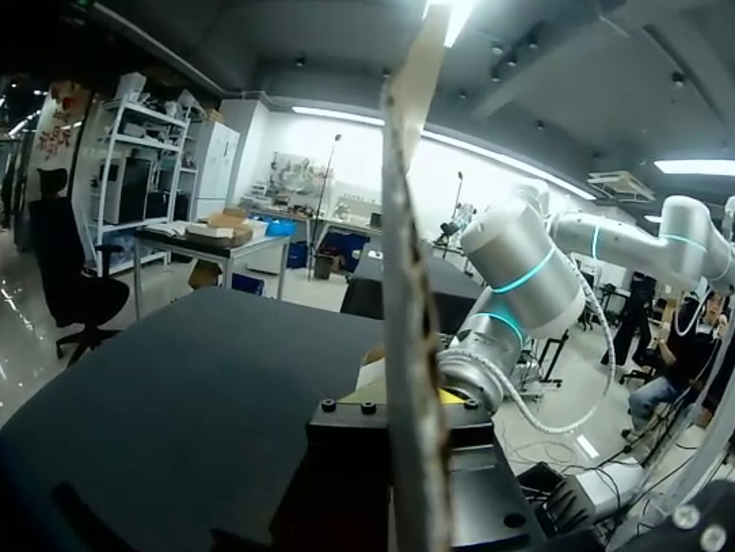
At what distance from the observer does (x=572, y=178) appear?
3982 millimetres

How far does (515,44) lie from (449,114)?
1890mm

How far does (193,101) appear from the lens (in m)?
2.48

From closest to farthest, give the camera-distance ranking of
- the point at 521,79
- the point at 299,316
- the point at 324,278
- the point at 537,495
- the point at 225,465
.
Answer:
the point at 225,465
the point at 299,316
the point at 537,495
the point at 521,79
the point at 324,278

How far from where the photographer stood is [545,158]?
3949 mm

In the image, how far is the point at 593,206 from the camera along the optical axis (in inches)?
169.41

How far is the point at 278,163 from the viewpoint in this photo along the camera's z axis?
14.763ft

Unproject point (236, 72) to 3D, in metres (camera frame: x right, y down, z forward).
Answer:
(-2.065, -3.005, 3.140)

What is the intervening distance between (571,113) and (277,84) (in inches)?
182.73

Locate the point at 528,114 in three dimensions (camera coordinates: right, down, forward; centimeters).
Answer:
(253.8, -266.7, 356.4)

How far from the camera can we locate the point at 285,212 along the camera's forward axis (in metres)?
4.37

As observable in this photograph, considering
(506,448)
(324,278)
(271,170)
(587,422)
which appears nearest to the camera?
(506,448)

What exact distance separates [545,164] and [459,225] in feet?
10.86

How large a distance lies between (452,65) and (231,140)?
3305mm

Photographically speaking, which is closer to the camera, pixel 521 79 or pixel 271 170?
pixel 521 79

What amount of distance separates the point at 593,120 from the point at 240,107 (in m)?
5.50

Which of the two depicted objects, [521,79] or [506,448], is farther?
[521,79]

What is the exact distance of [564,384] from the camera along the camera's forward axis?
6.330 feet

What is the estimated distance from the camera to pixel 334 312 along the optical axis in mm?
774

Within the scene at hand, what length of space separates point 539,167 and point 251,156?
16.144ft

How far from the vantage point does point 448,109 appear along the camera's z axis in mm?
3862

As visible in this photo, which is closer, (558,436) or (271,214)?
(558,436)

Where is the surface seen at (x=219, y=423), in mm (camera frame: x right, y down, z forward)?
(-203, 193, 305)
